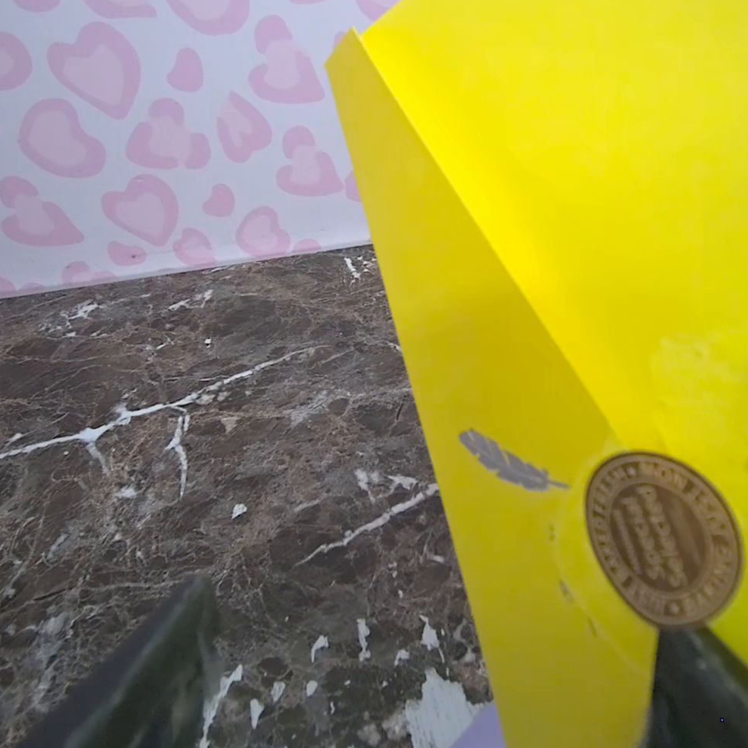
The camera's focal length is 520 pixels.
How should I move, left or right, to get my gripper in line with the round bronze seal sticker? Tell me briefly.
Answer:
Right, judging by the image.
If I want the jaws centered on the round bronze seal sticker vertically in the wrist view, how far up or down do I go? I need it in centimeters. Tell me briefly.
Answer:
Just 2.8 cm up.
